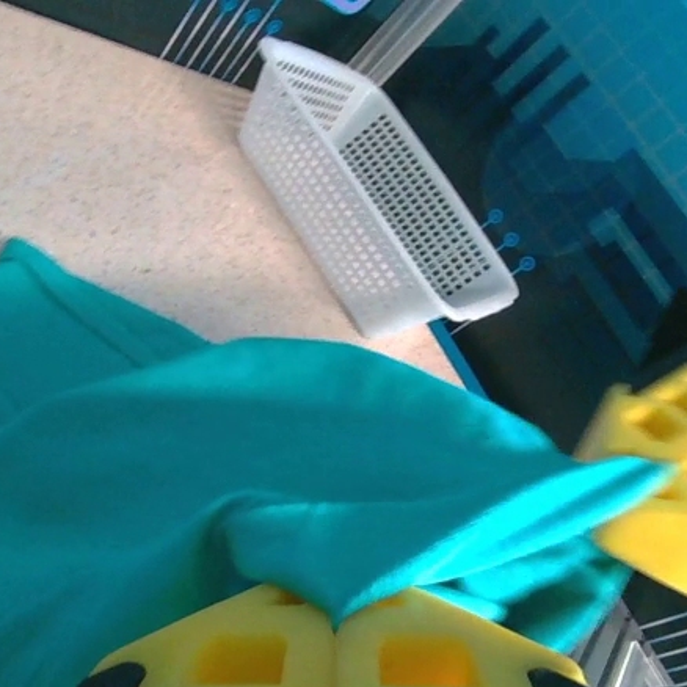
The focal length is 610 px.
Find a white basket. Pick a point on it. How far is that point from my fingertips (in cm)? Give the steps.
Where the fingertips would meet: pixel (334, 599), depth ≈ 9.3 cm
White basket: pixel (383, 223), depth ≈ 56.3 cm
Ahead = object depth − fingertip depth = 56.3 − 9.3 = 47.0 cm
Right of the fingertips ≈ 5.2 cm
Down from the fingertips ≈ -17.4 cm
Distance = √(ahead² + right² + down²) = √(47.0² + 5.2² + (-17.4)²) = 50.4 cm
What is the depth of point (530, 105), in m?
0.729
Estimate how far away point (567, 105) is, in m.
0.705
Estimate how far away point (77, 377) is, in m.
0.369
